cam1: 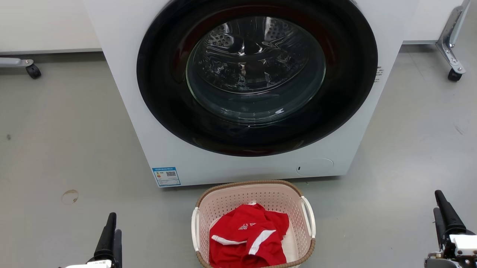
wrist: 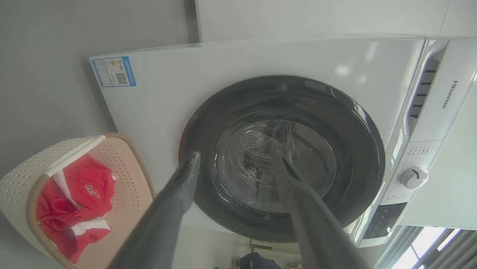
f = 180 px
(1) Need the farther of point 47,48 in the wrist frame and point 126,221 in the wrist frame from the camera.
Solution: That would be point 126,221 in the wrist frame.
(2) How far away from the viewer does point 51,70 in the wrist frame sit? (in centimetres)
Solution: Looks like 38.1 centimetres.
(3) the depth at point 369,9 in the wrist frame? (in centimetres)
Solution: 78.2 centimetres, roughly.
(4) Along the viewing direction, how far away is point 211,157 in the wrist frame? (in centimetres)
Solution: Roughly 48.0 centimetres.
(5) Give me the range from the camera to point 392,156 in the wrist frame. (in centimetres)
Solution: 41.8 centimetres or so.
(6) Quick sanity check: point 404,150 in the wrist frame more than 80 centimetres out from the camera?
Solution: No
